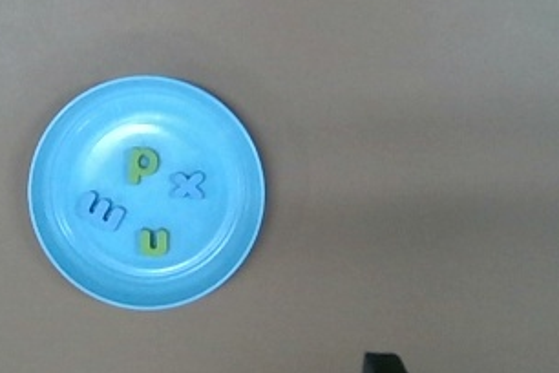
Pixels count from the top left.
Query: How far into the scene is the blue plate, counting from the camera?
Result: 0.614 meters
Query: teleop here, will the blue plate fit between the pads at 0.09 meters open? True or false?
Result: false
